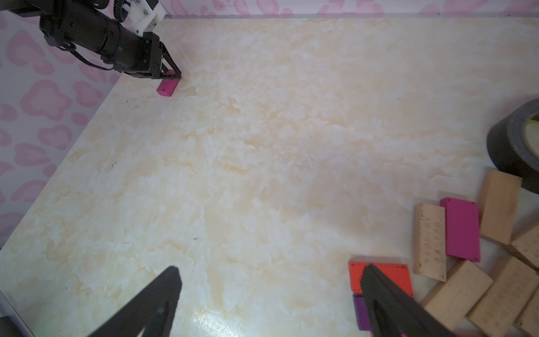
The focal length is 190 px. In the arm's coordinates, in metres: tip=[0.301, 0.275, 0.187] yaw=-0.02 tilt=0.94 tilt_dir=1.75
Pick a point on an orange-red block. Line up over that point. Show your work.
Orange-red block: pixel (354, 278)
Going straight down, the gripper lands at: (302, 270)
Error right in the image: about 0.060 m
Error up in the image: about -0.007 m
Image right, in the arm's axes = (cos(yaw), sin(yaw)) = (cos(-0.02), sin(-0.02)) = (1.000, -0.020)
Image up, in the arm's axes = (-sin(yaw), cos(yaw)) = (0.020, 1.000)
Move = error right * image right + error up * image up = 0.060 * (1.000, -0.020) + (-0.007) * (0.020, 1.000) = (0.060, -0.008) m
New position = tip + move = (0.301, 0.275) + (0.060, -0.008) = (0.361, 0.267) m
Distance to move = sqrt(0.060^2 + (-0.008)^2) = 0.061 m
Lined up before the move (within 0.02 m)? 0.061 >= 0.02, so no
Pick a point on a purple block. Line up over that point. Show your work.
Purple block: pixel (360, 311)
Going straight down, the gripper lands at: (302, 270)
Error right in the image: about 0.063 m
Error up in the image: about -0.037 m
Image right, in the arm's axes = (cos(yaw), sin(yaw)) = (cos(-0.02), sin(-0.02)) = (1.000, -0.020)
Image up, in the arm's axes = (-sin(yaw), cos(yaw)) = (0.020, 1.000)
Move = error right * image right + error up * image up = 0.063 * (1.000, -0.020) + (-0.037) * (0.020, 1.000) = (0.062, -0.038) m
New position = tip + move = (0.301, 0.275) + (0.062, -0.038) = (0.363, 0.237) m
Distance to move = sqrt(0.062^2 + (-0.038)^2) = 0.073 m
Lined up before the move (within 0.02 m)? 0.073 >= 0.02, so no
